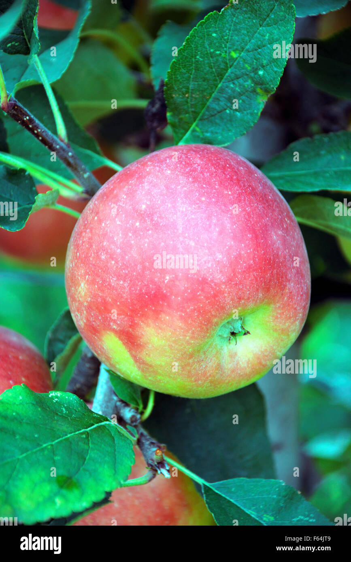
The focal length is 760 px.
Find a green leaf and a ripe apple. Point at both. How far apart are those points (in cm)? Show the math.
Green leaf: pixel (216, 432), depth ~ 27.6 cm
Ripe apple: pixel (189, 272), depth ~ 20.1 cm
Difference in the image plane ~ 5.9 cm
Depth difference = 27.6 - 20.1 = 7.5 cm
Distance = sqrt(difference in the image plane**2 + depth difference**2) = sqrt(5.9**2 + 7.5**2) = 9.5 cm
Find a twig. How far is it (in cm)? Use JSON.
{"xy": [126, 420], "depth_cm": 24.1}
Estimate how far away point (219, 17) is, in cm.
22.5
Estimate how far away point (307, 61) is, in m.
0.276
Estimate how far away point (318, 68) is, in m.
0.272
